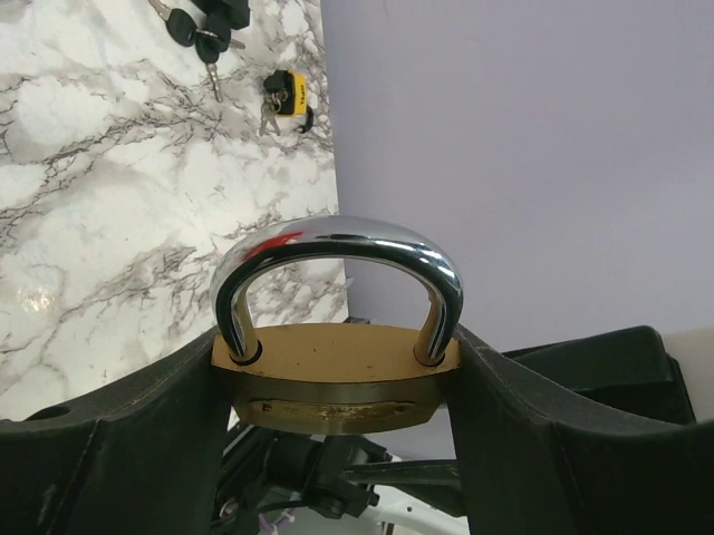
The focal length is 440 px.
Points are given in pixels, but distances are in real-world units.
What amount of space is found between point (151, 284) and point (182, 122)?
0.15m

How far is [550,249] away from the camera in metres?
0.61

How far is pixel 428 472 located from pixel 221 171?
0.37m

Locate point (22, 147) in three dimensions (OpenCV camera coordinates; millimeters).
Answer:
(-216, -80, 277)

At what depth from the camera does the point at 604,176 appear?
558 millimetres

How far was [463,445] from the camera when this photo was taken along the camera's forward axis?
10.9cm

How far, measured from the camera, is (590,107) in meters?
0.54

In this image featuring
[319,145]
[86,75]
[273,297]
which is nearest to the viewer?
[86,75]

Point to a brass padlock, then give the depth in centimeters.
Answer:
(335, 373), 10.9 centimeters

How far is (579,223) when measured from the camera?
1.930 feet

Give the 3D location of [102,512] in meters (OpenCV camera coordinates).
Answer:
(-0.040, 0.037, 0.067)

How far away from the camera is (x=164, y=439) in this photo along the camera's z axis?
0.278ft

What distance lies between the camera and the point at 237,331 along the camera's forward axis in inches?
3.96

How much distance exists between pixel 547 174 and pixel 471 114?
0.13 metres

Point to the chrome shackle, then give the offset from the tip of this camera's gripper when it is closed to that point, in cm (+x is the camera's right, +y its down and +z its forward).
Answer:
(335, 240), offset (0.2, -2.5, -7.0)

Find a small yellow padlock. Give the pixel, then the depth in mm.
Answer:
(285,91), 490 mm

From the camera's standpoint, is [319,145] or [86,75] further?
[319,145]

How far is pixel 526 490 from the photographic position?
0.07m

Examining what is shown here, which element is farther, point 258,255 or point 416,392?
point 416,392

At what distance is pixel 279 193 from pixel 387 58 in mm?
262
